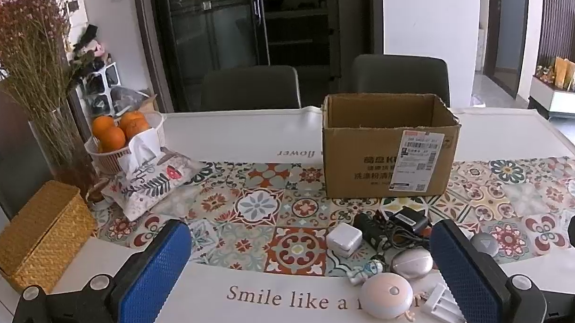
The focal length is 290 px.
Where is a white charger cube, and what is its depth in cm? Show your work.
Location: (346, 237)
Edges: (331, 229), (357, 248)
Apparent size = sqrt((357 - 331)^2 + (248 - 229)^2) = 32 px
Physical size: about 5.0 cm
Depth = focal length * physical size / apparent size = 290 * 5.0 / 32 = 45.3 cm
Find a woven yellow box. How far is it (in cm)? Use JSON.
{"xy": [68, 226], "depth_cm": 40.1}
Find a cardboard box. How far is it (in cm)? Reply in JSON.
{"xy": [380, 139], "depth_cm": 46.3}
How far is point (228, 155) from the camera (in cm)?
70.5
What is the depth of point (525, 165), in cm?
56.2
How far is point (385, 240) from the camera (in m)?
0.411
